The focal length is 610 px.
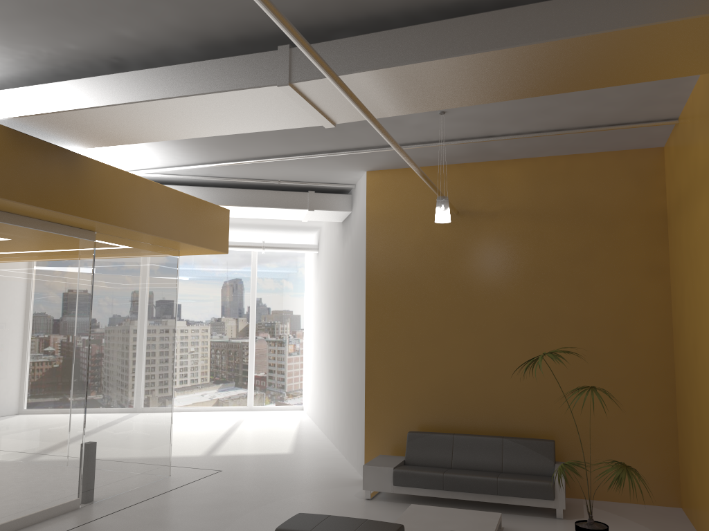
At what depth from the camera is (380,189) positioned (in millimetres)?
9140

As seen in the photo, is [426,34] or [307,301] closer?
[426,34]

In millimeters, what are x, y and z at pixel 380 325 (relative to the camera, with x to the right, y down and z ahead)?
(377, 869, 8911)

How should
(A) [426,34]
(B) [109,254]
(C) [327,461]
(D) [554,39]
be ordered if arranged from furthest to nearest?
(C) [327,461]
(B) [109,254]
(A) [426,34]
(D) [554,39]

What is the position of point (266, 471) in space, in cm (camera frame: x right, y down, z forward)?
(-131, 309, 921)

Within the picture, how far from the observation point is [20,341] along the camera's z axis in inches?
256

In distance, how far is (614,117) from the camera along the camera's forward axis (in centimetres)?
689

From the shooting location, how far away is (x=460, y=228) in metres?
8.68

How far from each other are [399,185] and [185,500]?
513cm

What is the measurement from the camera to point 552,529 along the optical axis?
655 centimetres

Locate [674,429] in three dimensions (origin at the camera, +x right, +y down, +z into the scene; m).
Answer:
(3.93, 2.01, 7.54)

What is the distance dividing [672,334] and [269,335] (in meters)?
11.0

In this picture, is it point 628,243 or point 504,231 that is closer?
point 628,243

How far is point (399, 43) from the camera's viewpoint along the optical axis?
4551mm

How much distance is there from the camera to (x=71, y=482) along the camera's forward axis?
7.10 meters

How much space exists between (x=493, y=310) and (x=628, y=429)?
2221mm

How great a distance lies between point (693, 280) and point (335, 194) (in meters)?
5.67

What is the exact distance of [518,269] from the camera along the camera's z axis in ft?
27.4

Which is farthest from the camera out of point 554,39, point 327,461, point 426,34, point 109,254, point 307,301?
point 307,301

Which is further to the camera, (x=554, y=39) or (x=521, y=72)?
(x=521, y=72)

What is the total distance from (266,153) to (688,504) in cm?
671

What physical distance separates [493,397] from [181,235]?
4.78m

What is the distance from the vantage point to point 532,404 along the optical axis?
8110mm
